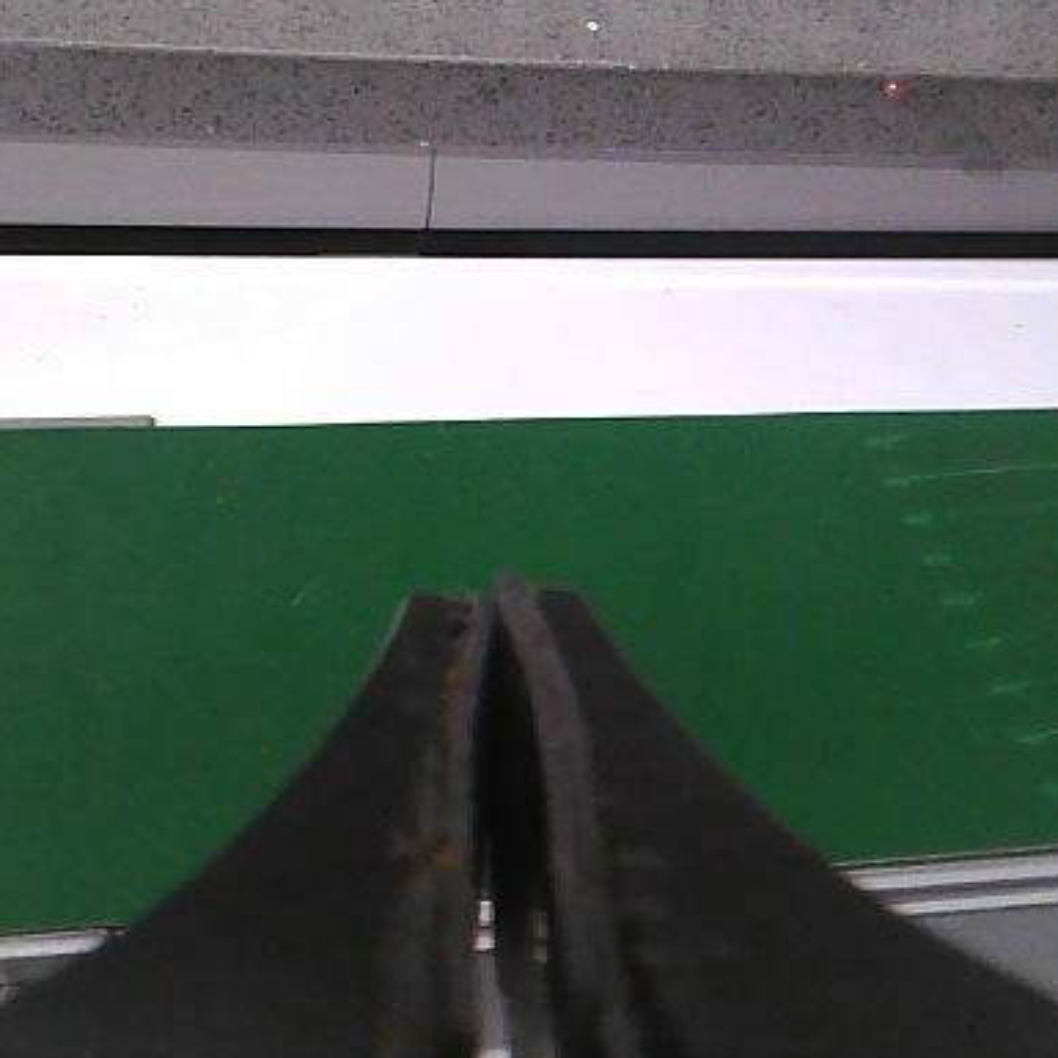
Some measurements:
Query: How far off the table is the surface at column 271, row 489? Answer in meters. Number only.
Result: 0.067
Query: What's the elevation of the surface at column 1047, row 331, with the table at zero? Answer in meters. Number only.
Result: 0.000
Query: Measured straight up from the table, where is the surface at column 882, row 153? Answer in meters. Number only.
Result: 0.056
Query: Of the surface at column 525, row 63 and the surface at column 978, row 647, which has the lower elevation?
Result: surface at column 978, row 647
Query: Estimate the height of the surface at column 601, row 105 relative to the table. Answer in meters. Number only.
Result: 0.076
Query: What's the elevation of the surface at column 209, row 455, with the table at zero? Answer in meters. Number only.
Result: 0.067
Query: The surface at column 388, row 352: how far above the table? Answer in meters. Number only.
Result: 0.000
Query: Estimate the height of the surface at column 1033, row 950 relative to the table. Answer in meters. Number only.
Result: 0.020
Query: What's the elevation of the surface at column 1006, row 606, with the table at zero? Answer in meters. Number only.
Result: 0.067
